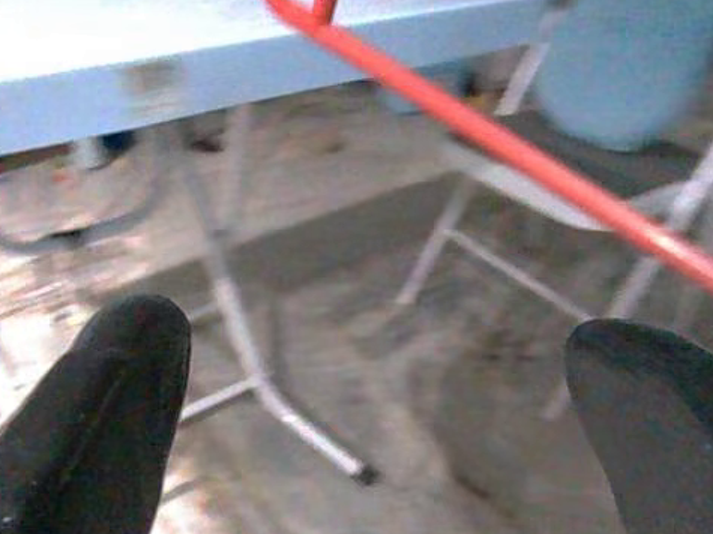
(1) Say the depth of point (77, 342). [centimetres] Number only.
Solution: 7.9
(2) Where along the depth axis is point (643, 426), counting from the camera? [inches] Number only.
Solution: 3.1
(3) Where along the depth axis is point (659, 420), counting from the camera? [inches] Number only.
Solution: 3.0
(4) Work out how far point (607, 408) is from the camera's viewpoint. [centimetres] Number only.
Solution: 8.9
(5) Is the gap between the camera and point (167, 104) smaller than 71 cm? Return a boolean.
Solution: true
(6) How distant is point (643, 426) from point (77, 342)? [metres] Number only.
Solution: 0.075
